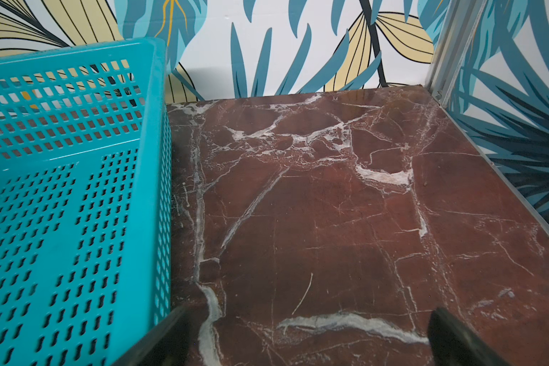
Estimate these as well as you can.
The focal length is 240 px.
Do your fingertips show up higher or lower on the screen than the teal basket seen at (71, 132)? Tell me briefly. In the picture, the fingertips appear lower than the teal basket seen at (71, 132).
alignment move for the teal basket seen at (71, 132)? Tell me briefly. It needs 29.0 cm to the left and 0.7 cm up.
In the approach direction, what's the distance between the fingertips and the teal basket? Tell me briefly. 22.3 cm or so.
